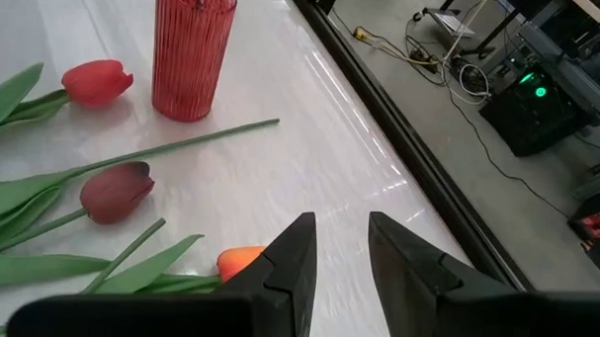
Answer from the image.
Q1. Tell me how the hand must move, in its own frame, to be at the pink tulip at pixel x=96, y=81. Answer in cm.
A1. left by 17.6 cm, up by 3.6 cm, forward by 15.4 cm

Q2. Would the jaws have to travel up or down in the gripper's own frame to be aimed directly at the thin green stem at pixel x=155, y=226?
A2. down

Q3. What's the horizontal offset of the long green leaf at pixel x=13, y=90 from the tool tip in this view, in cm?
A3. left by 20.2 cm

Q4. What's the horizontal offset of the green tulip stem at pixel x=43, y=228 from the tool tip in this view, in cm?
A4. left by 18.2 cm

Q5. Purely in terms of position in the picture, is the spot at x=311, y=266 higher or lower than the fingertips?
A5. lower

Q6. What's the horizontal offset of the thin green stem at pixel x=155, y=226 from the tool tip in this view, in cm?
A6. left by 12.2 cm

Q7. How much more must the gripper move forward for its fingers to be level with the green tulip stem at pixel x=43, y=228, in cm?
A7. 7.9 cm

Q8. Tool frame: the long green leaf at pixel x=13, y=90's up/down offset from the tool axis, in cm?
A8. up by 3.4 cm

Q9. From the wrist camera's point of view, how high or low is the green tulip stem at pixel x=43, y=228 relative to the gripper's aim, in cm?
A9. down by 4.8 cm

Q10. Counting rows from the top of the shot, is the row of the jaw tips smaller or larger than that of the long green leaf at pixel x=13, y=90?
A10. larger

